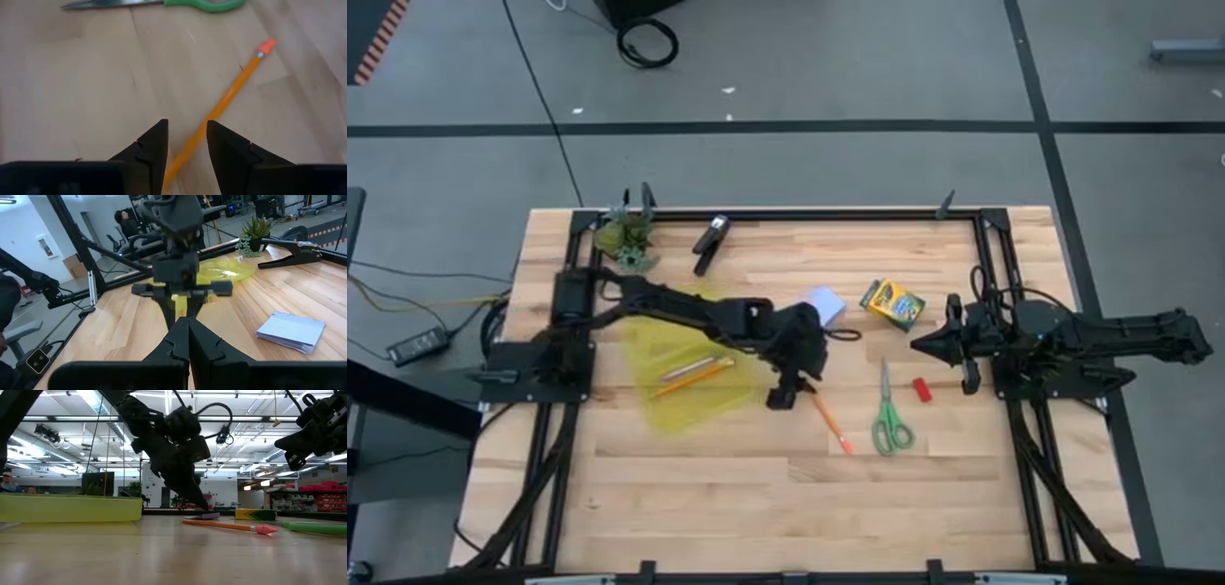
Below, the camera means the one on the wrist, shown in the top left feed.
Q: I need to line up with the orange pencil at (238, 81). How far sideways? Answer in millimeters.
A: Right 47 millimeters.
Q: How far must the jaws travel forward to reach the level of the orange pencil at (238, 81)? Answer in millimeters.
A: About 58 millimeters.
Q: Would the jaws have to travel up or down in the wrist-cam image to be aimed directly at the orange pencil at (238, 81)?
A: Up.
